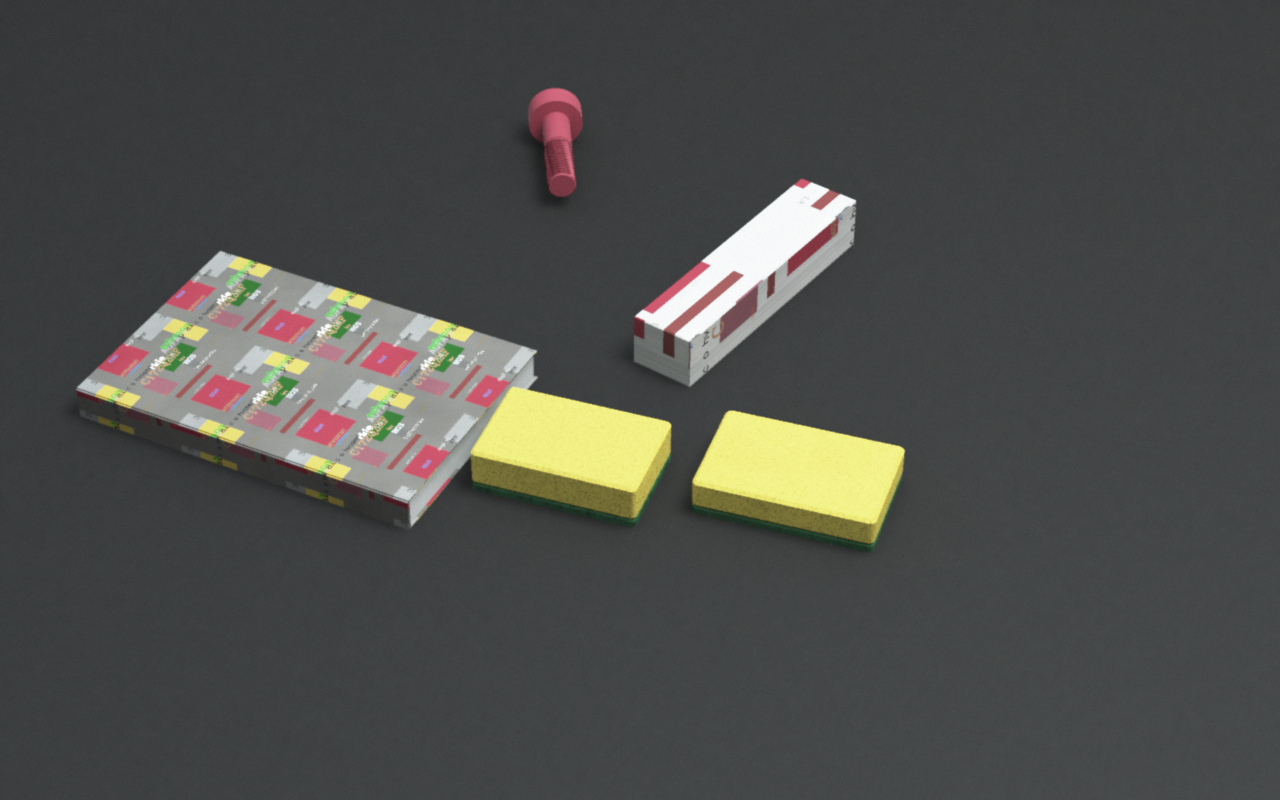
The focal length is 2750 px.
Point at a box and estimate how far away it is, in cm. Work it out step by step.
Pixel: (743, 282)
Edge pixels: (716, 249), (772, 313)
Apparent size = √((772 - 716)² + (313 - 249)²) = 85 px
True size ≈ 5.5 cm
Depth = focal length · true size / apparent size = 2750 · 5.5 / 85 = 177.9 cm
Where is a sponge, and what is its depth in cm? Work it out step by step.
Pixel: (798, 481)
Edge pixels: (703, 459), (892, 501)
Apparent size = √((892 - 703)² + (501 - 459)²) = 194 px
True size ≈ 11.7 cm
Depth = focal length · true size / apparent size = 2750 · 11.7 / 194 = 165.9 cm
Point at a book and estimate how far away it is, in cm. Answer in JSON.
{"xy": [308, 387], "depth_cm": 170.7}
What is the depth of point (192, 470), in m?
1.679
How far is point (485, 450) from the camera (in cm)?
164.8
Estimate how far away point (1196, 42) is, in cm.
207.0
